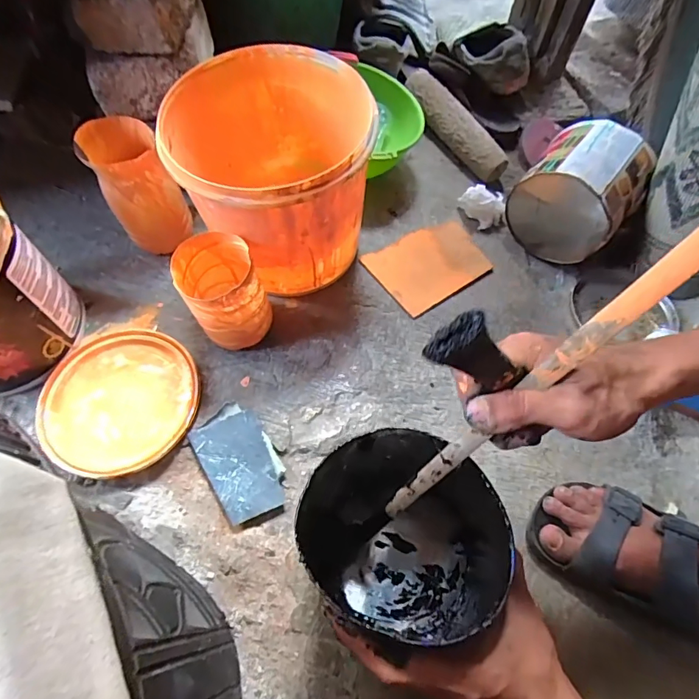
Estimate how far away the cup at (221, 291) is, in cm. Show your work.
Edges: (199, 233), (245, 349)
Real span ~ 14.4 cm
Span in the image = sqrt((245 - 199)**2 + (349 - 233)**2) = 125 px
Focal length ~ 460 px
Depth = focal length * real span / span in the image = 460 * 14.4 / 125 = 53.0 cm
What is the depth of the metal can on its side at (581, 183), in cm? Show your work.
Edges: (632, 130), (529, 254)
Real span ~ 24.2 cm
Span in the image = sqrt((632 - 529)**2 + (254 - 130)**2) = 161 px
Depth = focal length * real span / span in the image = 460 * 24.2 / 161 = 69.1 cm
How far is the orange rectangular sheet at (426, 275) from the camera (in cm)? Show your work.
Edges: (384, 290), (469, 236)
Real span ~ 14.6 cm
Span in the image = sqrt((469 - 384)**2 + (290 - 236)**2) = 101 px
Depth = focal length * real span / span in the image = 460 * 14.6 / 101 = 66.5 cm
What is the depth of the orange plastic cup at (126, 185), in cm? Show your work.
Edges: (89, 120), (173, 251)
Real span ~ 20.1 cm
Span in the image = sqrt((173 - 89)**2 + (251 - 120)**2) = 156 px
Depth = focal length * real span / span in the image = 460 * 20.1 / 156 = 59.3 cm
